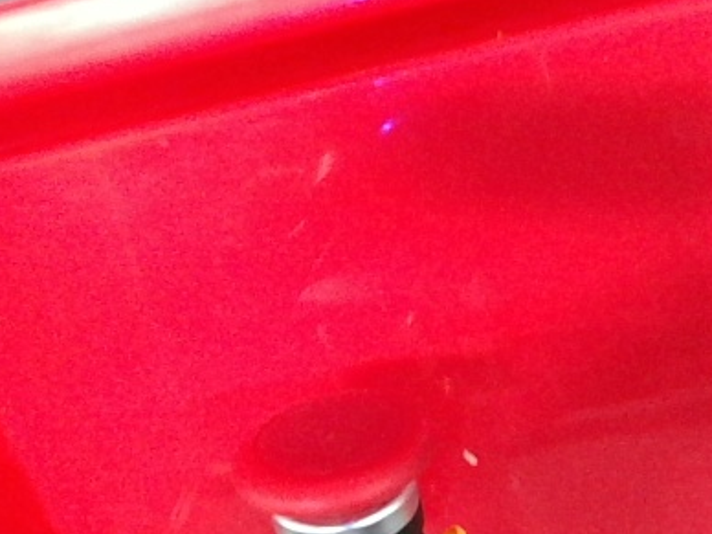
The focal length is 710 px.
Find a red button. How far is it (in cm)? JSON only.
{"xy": [334, 456], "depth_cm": 13.0}
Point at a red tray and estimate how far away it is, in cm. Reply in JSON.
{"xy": [628, 189], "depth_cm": 15.5}
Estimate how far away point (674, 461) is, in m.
0.185
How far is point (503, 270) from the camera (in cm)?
16.2
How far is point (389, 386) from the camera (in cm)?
17.5
